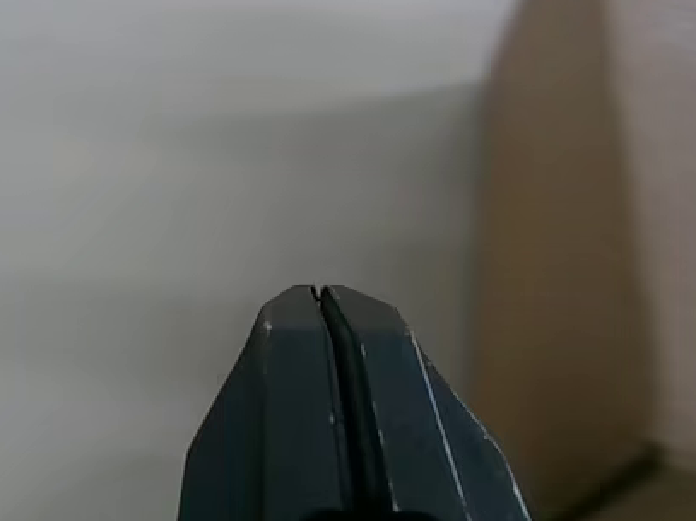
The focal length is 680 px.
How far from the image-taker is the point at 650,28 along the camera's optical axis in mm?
109

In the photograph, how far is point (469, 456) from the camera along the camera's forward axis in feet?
0.206

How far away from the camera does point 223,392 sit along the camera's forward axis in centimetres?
6.9

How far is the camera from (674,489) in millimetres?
66

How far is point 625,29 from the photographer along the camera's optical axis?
0.107 m

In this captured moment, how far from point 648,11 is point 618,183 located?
42 millimetres

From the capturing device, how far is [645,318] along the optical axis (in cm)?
7.3

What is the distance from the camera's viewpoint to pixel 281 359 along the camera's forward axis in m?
0.069

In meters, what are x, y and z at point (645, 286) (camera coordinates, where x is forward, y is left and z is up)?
(0.077, -0.032, -0.003)

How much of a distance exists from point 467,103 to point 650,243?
4.51 inches

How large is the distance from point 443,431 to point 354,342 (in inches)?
0.52

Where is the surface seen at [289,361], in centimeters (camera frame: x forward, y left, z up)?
(6.9, 0.6, -1.0)

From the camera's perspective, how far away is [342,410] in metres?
0.067

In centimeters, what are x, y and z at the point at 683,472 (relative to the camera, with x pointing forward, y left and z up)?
(6.5, -3.0, -1.9)

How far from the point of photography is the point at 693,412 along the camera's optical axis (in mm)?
66
